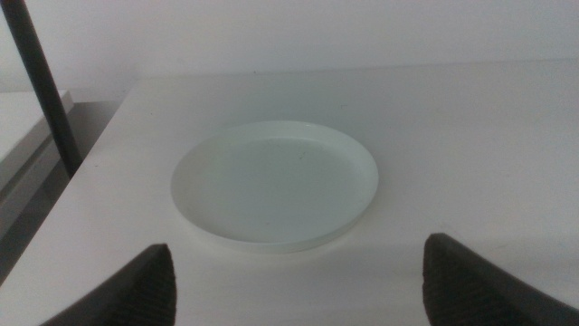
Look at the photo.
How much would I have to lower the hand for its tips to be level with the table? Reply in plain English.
To bring its tips level with the table, the hand must descend 0.141m.
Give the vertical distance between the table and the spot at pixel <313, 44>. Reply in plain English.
Measured up from the table, the spot at pixel <313, 44> is at 0.043m.
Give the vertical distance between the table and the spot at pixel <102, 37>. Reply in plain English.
Measured up from the table, the spot at pixel <102, 37> is at 0.068m.
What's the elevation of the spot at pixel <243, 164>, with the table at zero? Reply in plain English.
The spot at pixel <243, 164> is 0.000m above the table.
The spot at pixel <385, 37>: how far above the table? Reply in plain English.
Measured up from the table, the spot at pixel <385, 37> is at 0.048m.
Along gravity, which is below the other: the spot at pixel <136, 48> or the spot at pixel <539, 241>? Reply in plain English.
The one that's lower is the spot at pixel <539, 241>.
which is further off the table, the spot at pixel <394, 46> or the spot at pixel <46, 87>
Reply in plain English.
The one that's higher is the spot at pixel <46, 87>.
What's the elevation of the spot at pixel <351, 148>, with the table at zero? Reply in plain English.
The spot at pixel <351, 148> is 0.015m above the table.
